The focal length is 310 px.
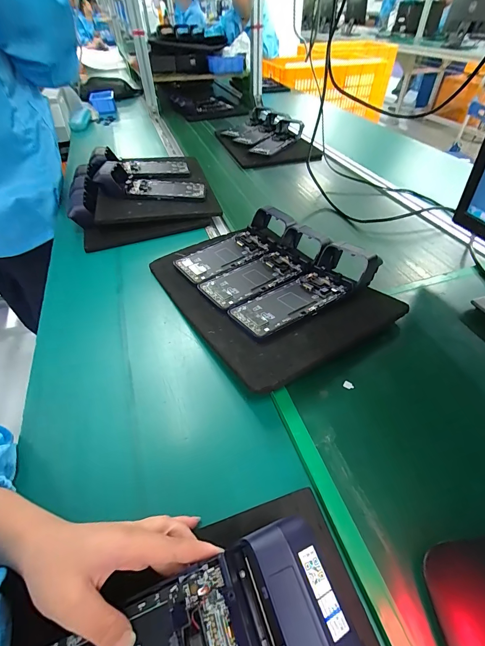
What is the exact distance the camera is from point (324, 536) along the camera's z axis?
26.3 cm

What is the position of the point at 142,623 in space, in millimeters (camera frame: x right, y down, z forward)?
(-66, 196, 205)

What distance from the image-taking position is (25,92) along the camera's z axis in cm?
59.7

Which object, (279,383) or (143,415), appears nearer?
(279,383)

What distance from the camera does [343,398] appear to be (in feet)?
1.133

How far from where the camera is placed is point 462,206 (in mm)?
448

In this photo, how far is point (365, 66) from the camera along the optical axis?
5.906ft

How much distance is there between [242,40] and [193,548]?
1758mm

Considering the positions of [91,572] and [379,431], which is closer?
[91,572]

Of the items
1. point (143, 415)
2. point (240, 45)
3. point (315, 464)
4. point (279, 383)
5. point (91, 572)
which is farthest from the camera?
point (240, 45)

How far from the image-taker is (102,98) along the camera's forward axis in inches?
44.20

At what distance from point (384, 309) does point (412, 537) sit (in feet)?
0.819

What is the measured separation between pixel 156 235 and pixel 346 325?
0.436m

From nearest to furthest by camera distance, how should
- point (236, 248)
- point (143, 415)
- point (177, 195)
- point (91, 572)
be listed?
1. point (91, 572)
2. point (143, 415)
3. point (236, 248)
4. point (177, 195)

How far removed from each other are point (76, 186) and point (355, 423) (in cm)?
71.5

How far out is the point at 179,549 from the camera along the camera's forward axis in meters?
0.219

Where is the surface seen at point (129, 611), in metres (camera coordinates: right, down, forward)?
(-0.075, 0.192, 0.208)

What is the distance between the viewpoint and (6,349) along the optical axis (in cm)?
140.8

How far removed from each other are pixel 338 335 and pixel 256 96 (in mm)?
1329

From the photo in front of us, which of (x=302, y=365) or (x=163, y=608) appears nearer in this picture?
(x=163, y=608)

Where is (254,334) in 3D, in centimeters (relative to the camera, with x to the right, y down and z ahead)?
(1.4, 1.4, 38.0)

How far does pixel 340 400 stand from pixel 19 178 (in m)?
0.787

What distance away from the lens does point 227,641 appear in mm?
192
